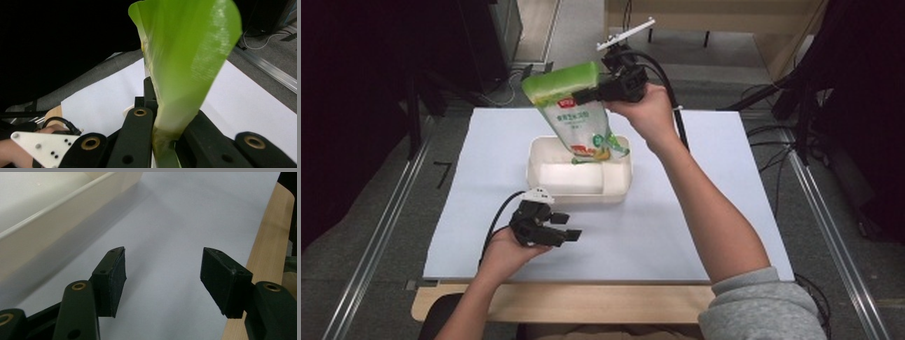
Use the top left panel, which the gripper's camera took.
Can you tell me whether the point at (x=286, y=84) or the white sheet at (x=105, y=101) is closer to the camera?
The white sheet at (x=105, y=101)
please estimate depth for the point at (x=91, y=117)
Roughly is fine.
43 centimetres
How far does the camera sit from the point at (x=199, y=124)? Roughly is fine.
7 centimetres
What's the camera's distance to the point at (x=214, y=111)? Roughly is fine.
36 centimetres
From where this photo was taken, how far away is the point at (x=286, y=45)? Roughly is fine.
121 centimetres
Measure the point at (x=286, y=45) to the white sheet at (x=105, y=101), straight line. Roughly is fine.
149 centimetres
